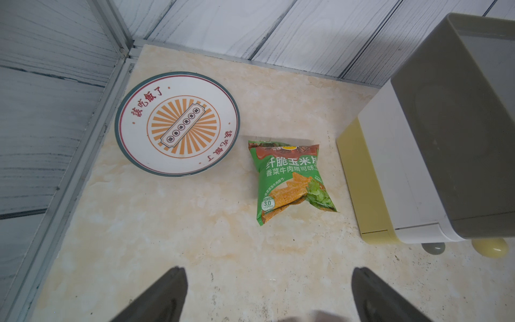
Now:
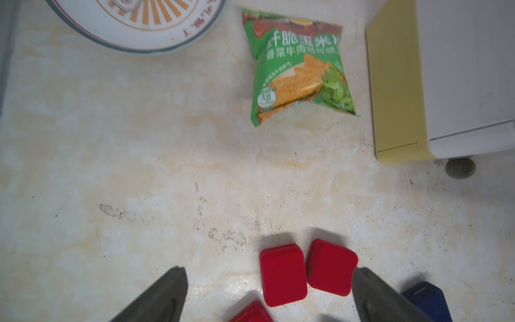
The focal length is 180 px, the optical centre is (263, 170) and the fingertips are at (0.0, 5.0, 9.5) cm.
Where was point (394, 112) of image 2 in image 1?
[367, 204]
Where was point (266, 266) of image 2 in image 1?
out of view
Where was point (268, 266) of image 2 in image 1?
out of view
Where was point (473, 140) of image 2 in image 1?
[421, 233]
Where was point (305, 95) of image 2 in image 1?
[296, 199]
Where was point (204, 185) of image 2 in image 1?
[218, 274]
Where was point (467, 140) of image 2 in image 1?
[417, 233]
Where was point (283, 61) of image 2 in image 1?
[278, 177]
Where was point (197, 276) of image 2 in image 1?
out of view
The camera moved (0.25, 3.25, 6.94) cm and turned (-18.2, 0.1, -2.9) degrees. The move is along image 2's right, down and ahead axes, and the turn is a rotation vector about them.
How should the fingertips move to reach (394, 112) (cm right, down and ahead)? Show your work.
Match in image 1: (367, 204)
Lens distortion: small, but non-square pixels can throw off triangulation
Depth ≈ 22.4 cm
Right of the camera ≈ 16.3 cm
Down from the camera ≈ -6.8 cm
Offset = (right, down, depth) - fingertips = (16.3, -6.8, 22.4) - (0.0, 5.0, 9.5) = (16.3, -11.8, 12.9) cm
Between the fingers? no
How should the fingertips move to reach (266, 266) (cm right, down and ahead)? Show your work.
Match in image 1: out of view, so can't triangulate
Depth ≈ 20.7 cm
Right of the camera ≈ 0.3 cm
Down from the camera ≈ 10.3 cm
Offset = (right, down, depth) - fingertips = (0.3, 10.3, 20.7) - (0.0, 5.0, 9.5) = (0.3, 5.3, 11.2) cm
Between the fingers? no
